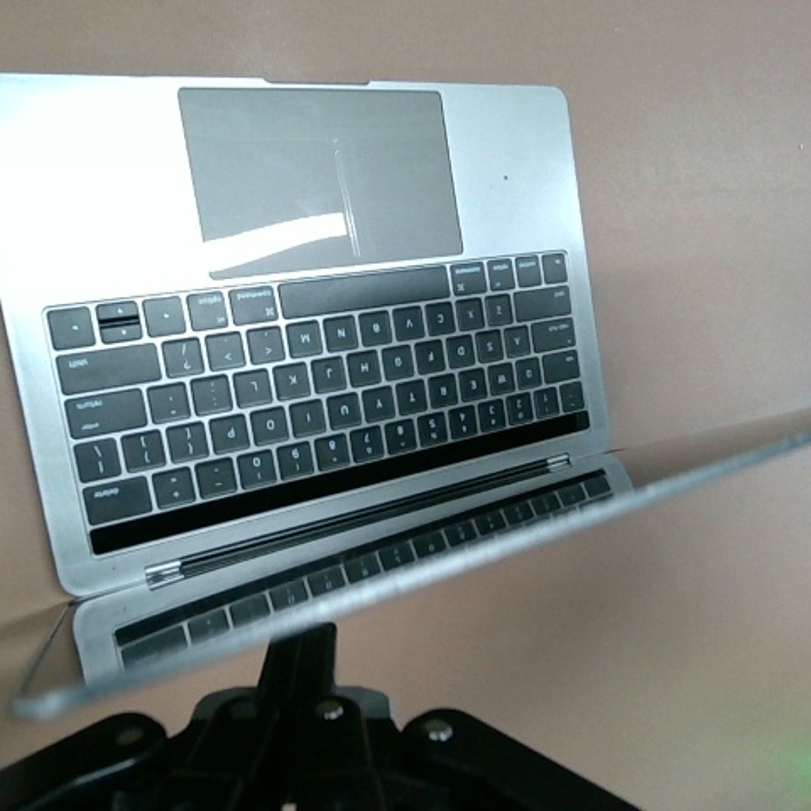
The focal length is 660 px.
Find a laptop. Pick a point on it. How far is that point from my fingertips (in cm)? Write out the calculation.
Where the fingertips would meet: at (305, 660), depth ≈ 16.4 cm
Laptop: at (298, 304), depth ≈ 30.6 cm
Forward = object depth - fingertip depth = 30.6 - 16.4 = 14.2 cm
Right of the fingertips ≈ -1.2 cm
Down from the fingertips ≈ -11.3 cm
Distance = √(forward² + right² + down²) = √(14.2² + (-1.2)² + (-11.3)²) = 18.2 cm
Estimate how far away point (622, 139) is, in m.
0.393
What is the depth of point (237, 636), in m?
0.267
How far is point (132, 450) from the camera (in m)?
0.278
